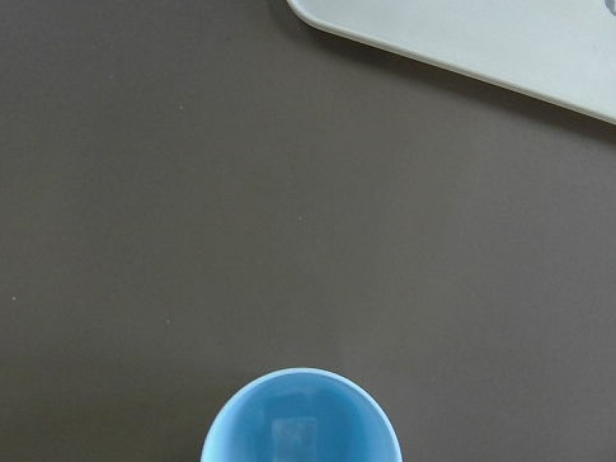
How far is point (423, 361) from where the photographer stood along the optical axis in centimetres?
31.0

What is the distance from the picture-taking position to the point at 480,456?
11.86 inches

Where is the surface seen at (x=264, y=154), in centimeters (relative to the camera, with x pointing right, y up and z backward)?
(-2.4, 4.3, -33.3)

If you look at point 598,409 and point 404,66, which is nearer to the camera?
point 598,409

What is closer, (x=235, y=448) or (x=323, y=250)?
(x=235, y=448)

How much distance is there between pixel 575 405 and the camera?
306mm

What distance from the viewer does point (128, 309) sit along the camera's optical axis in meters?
0.316

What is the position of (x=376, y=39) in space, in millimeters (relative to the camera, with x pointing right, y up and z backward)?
(40, 111, -340)

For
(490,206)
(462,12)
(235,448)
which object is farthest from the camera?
(462,12)

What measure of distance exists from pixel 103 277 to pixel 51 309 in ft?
0.103

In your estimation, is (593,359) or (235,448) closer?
(235,448)

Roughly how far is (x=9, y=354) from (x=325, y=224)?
181mm

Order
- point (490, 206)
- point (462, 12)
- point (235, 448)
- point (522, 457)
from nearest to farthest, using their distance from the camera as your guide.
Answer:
point (235, 448) < point (522, 457) < point (490, 206) < point (462, 12)

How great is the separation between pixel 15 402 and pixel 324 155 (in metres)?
0.210

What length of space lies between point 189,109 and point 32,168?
93 millimetres

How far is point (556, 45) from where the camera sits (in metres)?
0.343

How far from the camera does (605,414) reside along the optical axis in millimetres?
305

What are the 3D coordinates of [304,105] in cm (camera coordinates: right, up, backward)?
(-0.2, 7.2, -33.8)

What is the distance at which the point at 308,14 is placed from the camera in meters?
0.342

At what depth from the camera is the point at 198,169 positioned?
13.02 inches

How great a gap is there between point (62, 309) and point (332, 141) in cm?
17.3

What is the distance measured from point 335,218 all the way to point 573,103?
150 millimetres

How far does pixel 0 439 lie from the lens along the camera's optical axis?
30.3cm
